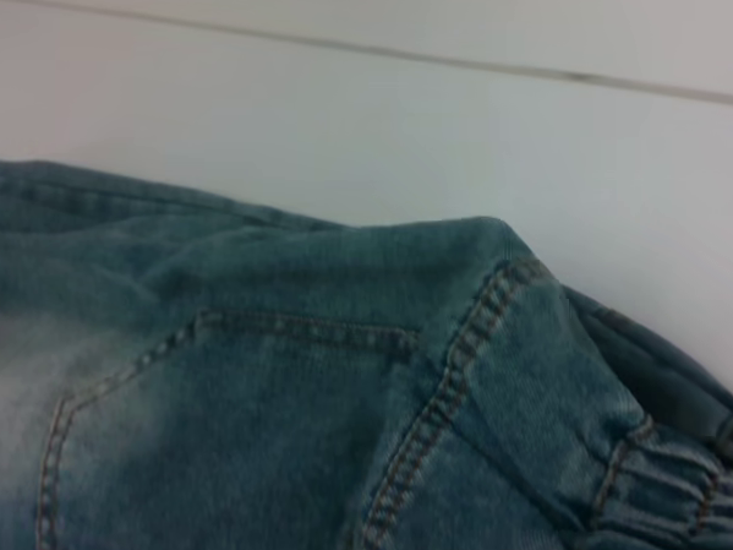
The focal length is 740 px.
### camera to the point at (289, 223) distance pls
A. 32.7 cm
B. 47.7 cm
A. 32.7 cm

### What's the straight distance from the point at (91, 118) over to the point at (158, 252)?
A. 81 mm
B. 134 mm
B. 134 mm

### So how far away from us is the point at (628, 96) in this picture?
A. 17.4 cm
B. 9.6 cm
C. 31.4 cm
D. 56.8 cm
C. 31.4 cm

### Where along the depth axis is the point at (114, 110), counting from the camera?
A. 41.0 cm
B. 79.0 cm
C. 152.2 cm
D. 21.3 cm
A. 41.0 cm

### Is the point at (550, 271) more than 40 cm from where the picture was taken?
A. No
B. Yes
A. No

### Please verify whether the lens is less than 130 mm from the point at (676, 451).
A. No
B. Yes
A. No

